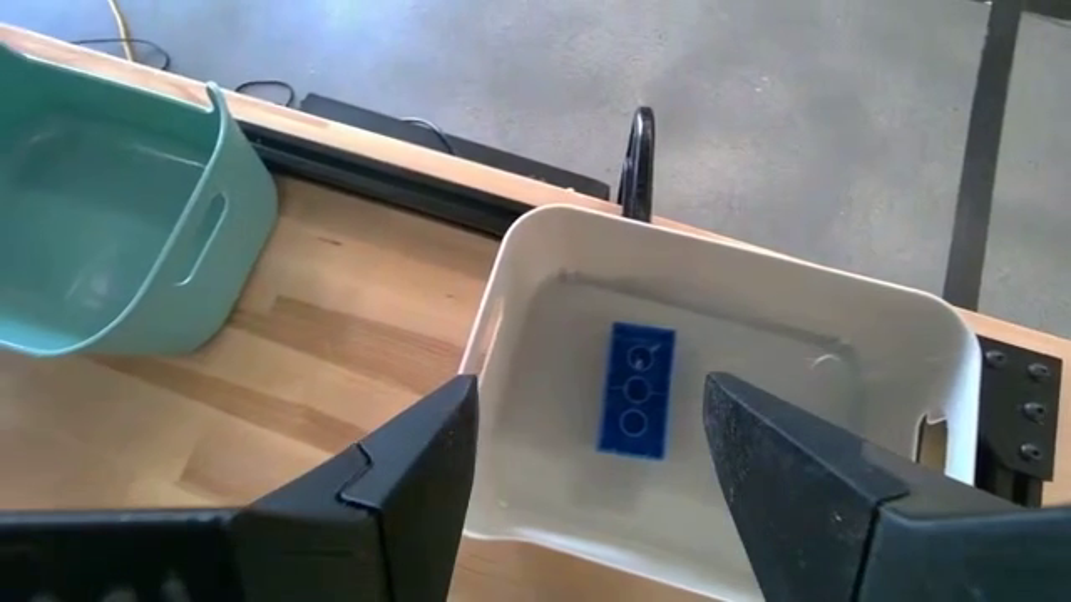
Prompt: What is the length of the blue block at its widest or tallest, whichever is longer?
[1] 0.066 metres
[2] 0.100 metres
[3] 0.044 metres
Response: 1

Prompt: To grasp the blue block, what opening width is needed?
[1] 0.080 metres
[2] 0.126 metres
[3] 0.032 metres
[4] 0.051 metres
Response: 3

Prompt: Range to the blue block?
[1] 1.299 metres
[2] 0.282 metres
[3] 0.606 metres
Response: 2

